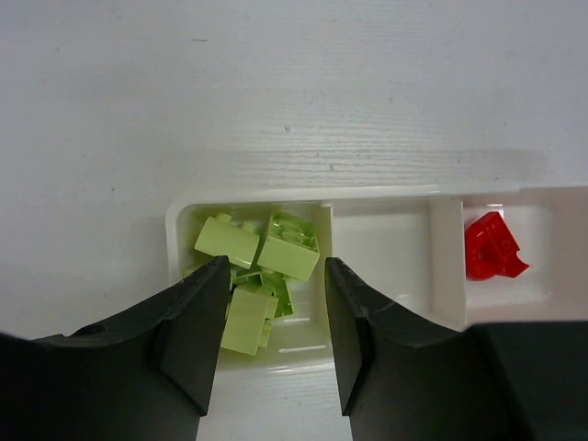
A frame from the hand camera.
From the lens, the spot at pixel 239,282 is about twenty centimetres away.
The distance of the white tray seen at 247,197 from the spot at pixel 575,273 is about twenty-six centimetres.
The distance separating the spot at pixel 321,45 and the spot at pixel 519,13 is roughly seventeen centimetres.
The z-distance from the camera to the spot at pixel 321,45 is twenty-five centimetres.
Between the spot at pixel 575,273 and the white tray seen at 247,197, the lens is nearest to the white tray seen at 247,197.
